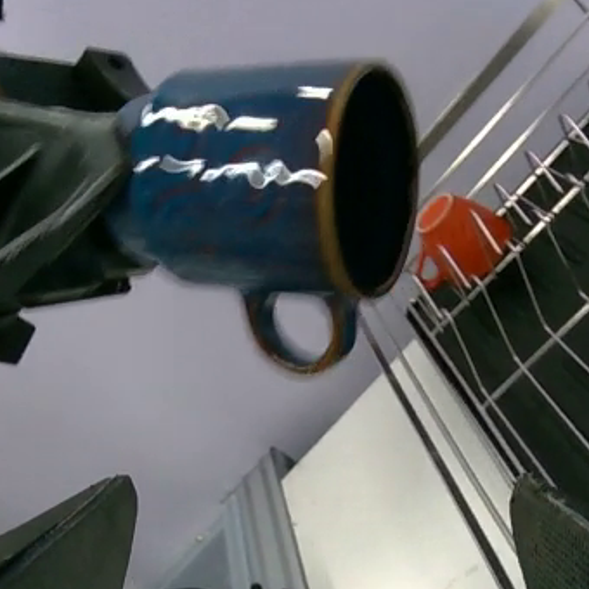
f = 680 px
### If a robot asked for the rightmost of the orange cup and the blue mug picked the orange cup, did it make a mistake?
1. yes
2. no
2.

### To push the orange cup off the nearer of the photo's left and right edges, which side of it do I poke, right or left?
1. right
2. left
2.

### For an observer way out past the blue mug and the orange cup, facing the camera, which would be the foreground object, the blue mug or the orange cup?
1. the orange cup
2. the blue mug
1.

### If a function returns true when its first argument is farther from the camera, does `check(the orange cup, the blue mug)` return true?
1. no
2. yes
2.

